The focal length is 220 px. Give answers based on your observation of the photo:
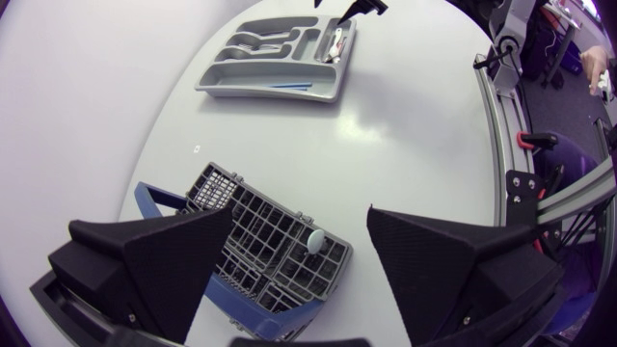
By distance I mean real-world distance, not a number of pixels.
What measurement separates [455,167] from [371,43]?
34.2cm

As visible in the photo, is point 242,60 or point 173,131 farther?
point 173,131

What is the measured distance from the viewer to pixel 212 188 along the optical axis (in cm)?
26.9

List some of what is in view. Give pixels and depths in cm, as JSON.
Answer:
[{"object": "basket", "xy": [275, 236], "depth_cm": 22.4}, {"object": "organizer", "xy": [280, 62], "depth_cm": 44.2}]

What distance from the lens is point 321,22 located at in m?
0.48

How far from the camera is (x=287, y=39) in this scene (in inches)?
20.41

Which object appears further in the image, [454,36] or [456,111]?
[454,36]

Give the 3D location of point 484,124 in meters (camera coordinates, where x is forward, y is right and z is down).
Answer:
(0.300, 0.350, -0.061)

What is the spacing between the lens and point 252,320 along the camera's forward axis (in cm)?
10.7

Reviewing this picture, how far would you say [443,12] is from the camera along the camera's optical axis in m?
0.45

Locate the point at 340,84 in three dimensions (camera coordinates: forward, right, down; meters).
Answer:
(0.397, 0.079, -0.140)

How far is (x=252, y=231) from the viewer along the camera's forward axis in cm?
23.0

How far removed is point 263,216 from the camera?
0.788 feet

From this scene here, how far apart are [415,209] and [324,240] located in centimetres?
17.7

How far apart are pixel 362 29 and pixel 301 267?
0.56 meters

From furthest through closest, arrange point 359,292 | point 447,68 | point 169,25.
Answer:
point 169,25 > point 447,68 > point 359,292

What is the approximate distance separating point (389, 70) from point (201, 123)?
1.510 ft

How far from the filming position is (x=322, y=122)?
40.1cm
